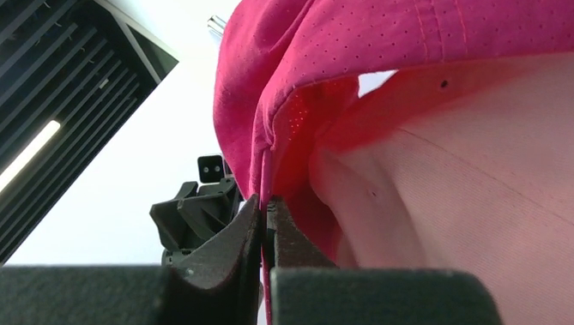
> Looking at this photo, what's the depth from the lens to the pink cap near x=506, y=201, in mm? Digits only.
132
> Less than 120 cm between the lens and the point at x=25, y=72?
nope
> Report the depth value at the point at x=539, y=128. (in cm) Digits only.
13.5
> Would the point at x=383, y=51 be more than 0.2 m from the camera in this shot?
nope
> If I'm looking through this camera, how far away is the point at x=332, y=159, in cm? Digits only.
17.3
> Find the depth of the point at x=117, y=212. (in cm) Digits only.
93.4
